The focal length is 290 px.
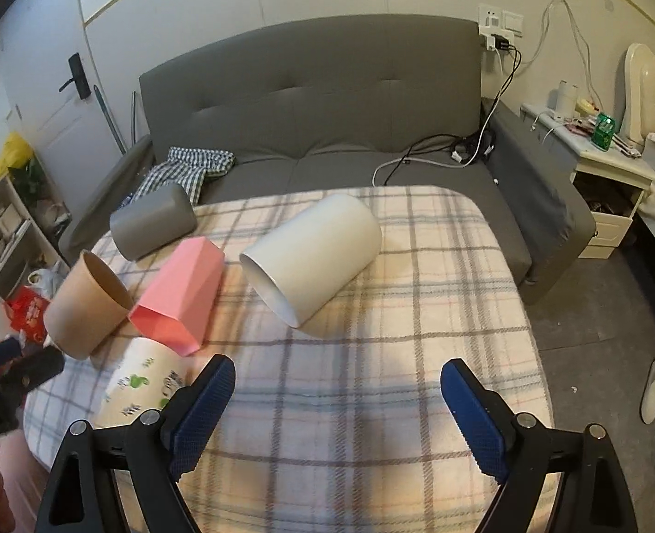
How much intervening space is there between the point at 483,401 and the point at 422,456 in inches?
4.22

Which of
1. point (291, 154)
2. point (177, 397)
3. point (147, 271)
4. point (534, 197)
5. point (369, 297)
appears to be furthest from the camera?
point (291, 154)

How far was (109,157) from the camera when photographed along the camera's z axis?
104.9cm

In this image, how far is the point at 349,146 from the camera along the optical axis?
829mm

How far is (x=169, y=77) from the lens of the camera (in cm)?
70.8

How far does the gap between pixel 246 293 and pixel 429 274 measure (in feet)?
0.550

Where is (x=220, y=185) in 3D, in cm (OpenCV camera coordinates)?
(-32.9, -25.1, 81.3)

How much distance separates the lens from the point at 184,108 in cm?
78.7

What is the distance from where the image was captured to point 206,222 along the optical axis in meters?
0.346

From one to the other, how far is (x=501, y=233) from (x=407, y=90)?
486 mm

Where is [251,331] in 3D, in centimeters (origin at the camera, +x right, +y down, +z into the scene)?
(-6.4, 5.4, 22.9)

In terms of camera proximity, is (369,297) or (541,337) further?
(541,337)

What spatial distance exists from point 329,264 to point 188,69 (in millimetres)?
942

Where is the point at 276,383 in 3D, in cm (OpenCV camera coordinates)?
(-3.8, 8.5, 19.5)

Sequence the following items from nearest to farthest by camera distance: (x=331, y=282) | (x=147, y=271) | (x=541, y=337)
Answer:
1. (x=331, y=282)
2. (x=147, y=271)
3. (x=541, y=337)

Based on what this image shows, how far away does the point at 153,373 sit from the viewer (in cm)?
15.8

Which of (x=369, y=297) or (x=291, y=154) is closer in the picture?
(x=369, y=297)

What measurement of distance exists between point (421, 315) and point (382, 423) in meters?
0.091

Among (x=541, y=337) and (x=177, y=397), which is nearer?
(x=177, y=397)

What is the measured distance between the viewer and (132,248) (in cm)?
29.1

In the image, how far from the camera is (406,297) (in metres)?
0.230

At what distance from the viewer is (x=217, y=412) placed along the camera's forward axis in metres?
0.088

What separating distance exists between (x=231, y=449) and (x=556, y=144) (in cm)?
101.8
